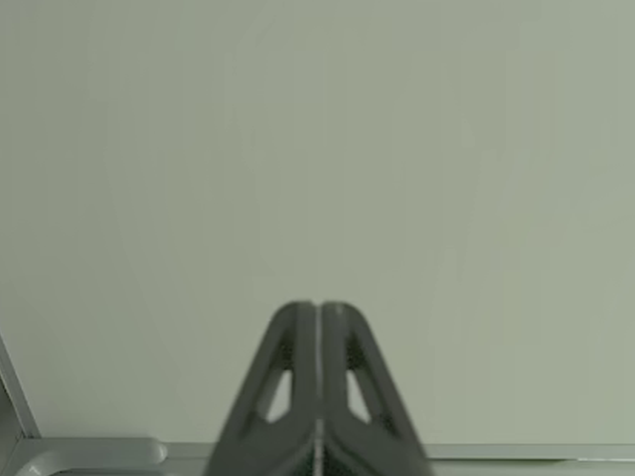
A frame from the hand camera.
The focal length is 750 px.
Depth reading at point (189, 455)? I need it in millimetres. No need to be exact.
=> Roughly 842 mm.
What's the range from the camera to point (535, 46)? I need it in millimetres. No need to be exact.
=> Approximately 651 mm.
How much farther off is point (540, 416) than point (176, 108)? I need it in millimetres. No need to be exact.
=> 113 mm behind.
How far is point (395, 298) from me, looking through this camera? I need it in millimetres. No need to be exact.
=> Point (395, 298) sits about 755 mm away.
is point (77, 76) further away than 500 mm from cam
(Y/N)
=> Y.
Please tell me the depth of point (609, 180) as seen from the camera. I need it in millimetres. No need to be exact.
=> I'd say 691 mm.
